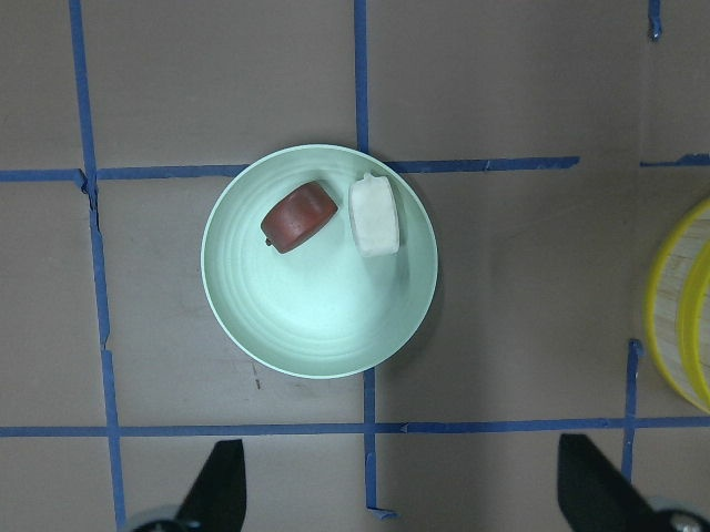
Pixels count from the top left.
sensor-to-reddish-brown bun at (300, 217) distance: 41.0 cm
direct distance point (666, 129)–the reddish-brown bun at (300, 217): 32.0 cm
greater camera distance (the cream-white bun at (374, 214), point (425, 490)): Point (425, 490)
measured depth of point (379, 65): 43.3 cm
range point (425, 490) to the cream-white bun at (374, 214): 27.2 cm
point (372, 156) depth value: 44.4 cm
